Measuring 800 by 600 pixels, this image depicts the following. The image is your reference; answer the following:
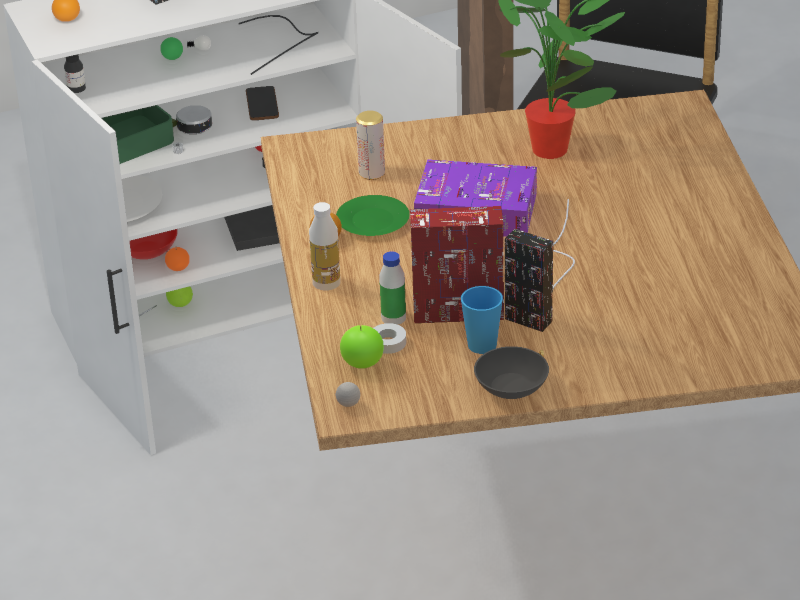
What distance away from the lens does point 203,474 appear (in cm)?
498.9

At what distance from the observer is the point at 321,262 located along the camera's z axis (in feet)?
13.129

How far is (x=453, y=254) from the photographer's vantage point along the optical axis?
3.858 metres

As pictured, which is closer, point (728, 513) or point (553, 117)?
point (553, 117)

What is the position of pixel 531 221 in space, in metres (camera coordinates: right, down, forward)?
(0.254, -0.152, 4.202)

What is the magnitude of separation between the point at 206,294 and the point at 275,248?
0.263 meters

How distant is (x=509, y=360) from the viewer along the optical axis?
3817 mm

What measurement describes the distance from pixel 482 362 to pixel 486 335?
6.4cm

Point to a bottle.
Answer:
(324,249)

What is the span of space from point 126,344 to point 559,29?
1.329 m

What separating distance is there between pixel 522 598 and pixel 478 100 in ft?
5.218

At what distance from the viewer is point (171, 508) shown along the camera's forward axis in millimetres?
4897

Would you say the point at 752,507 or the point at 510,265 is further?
the point at 752,507

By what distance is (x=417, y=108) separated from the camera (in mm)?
4995

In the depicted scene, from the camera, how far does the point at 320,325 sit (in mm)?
3950

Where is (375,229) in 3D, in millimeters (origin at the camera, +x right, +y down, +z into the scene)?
(-47, -136, 4190)

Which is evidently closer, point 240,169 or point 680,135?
point 680,135

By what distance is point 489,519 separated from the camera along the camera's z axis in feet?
15.857
